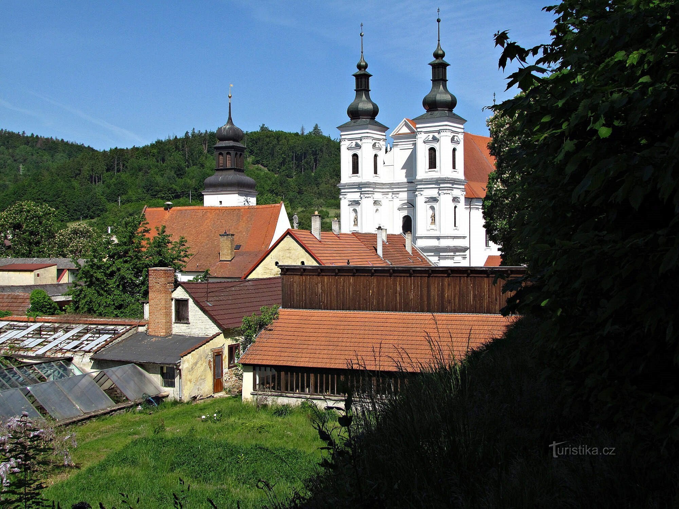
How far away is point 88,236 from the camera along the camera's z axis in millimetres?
67438

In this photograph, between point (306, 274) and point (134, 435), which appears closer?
point (134, 435)

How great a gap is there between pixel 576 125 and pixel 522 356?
360 centimetres

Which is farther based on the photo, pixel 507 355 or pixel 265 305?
pixel 265 305

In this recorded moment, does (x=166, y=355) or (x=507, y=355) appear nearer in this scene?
(x=507, y=355)

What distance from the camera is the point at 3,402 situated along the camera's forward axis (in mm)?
16469

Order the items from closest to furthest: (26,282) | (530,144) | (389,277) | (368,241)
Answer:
(530,144) → (389,277) → (368,241) → (26,282)

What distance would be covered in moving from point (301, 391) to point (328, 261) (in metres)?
10.3

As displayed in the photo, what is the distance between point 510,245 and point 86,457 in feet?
39.3

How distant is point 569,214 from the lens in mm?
5238

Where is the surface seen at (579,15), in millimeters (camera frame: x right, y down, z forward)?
(2103, -2098, 5578)

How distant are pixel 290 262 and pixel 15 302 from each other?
46.3 feet

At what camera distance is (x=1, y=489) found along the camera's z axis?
9.27 m

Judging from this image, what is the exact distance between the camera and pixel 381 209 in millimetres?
59719

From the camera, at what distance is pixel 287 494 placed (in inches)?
226

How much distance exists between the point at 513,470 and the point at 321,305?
17370 millimetres

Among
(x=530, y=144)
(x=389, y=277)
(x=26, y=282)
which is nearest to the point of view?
(x=530, y=144)

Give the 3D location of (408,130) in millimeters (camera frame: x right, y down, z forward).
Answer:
(6741, -12201, 62281)

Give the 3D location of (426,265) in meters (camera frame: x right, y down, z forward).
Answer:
(5.14, 0.65, 37.62)

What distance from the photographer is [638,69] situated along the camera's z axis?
4582 mm

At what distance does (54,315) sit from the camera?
2811cm

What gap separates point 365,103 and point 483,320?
42.6m

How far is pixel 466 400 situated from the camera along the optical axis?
5.52 m
